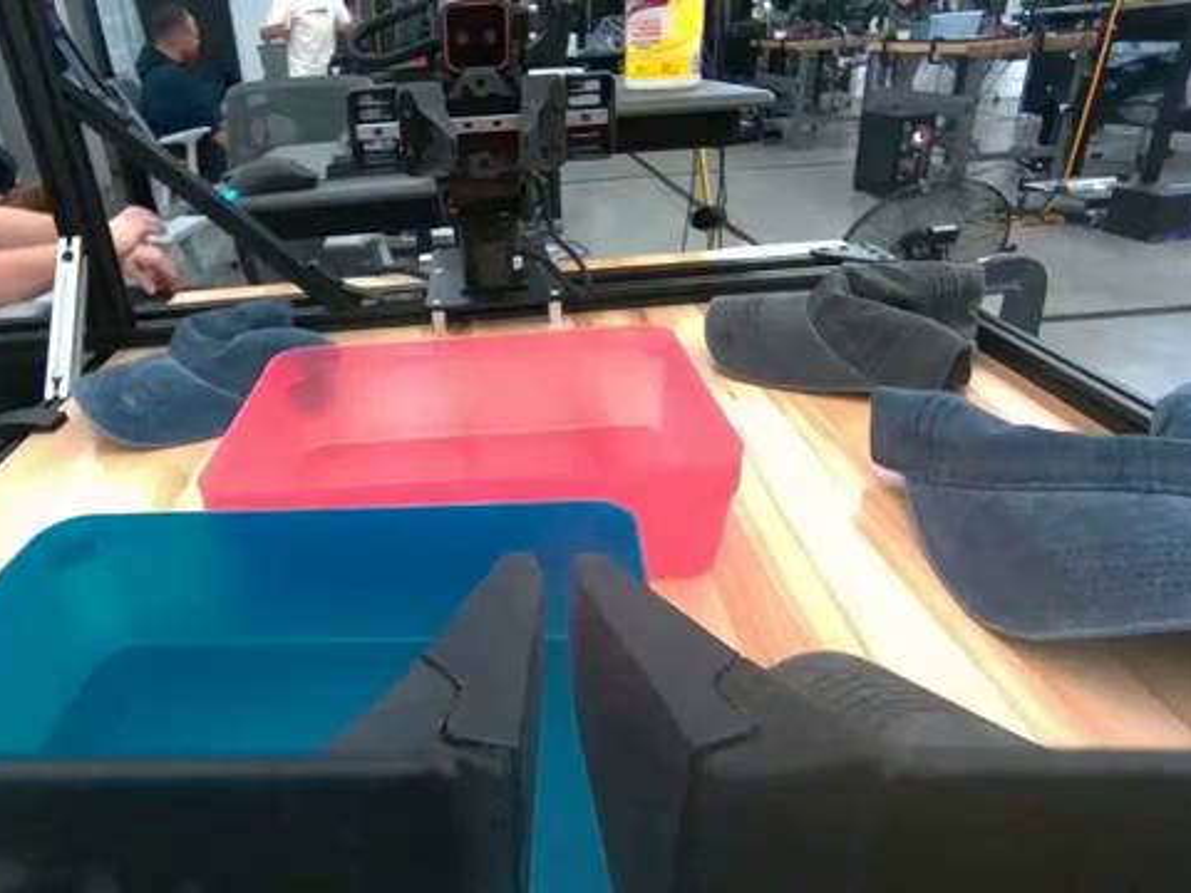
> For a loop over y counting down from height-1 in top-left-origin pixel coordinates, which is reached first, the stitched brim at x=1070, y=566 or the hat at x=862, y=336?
the stitched brim
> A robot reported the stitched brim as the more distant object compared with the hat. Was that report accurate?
no
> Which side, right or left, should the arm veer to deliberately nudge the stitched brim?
right
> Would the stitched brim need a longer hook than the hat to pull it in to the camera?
no
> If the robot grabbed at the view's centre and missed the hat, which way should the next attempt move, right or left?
right
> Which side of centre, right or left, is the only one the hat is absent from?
left
